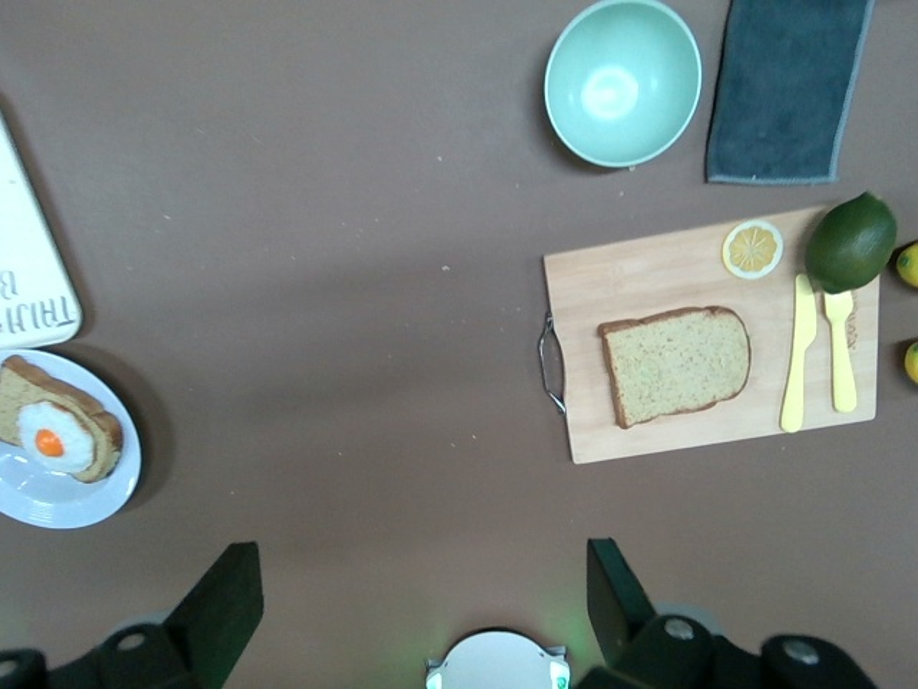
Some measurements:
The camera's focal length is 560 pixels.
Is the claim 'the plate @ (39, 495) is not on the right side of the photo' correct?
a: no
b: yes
b: yes
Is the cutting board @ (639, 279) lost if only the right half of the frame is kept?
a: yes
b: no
b: no
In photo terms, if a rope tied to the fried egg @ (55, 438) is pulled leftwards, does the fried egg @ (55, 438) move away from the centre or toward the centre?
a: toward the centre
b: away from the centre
b: away from the centre
